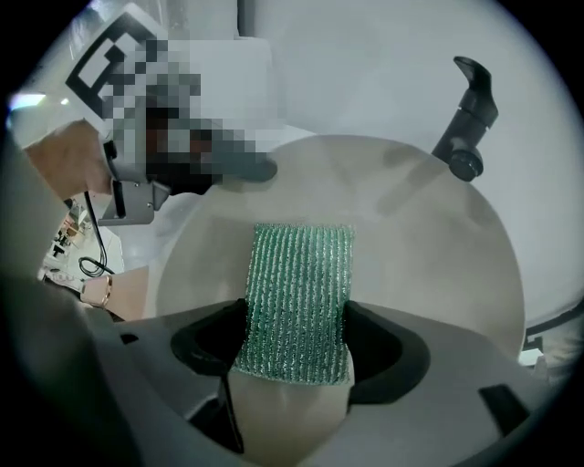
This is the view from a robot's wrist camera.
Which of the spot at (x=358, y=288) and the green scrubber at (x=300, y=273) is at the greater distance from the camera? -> spot at (x=358, y=288)
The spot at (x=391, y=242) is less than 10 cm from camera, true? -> nope
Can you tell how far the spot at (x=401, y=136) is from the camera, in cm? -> 18
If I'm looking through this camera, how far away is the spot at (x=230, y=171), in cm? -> 10
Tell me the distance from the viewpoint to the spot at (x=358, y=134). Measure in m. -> 0.24
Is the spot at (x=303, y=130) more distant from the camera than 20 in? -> nope
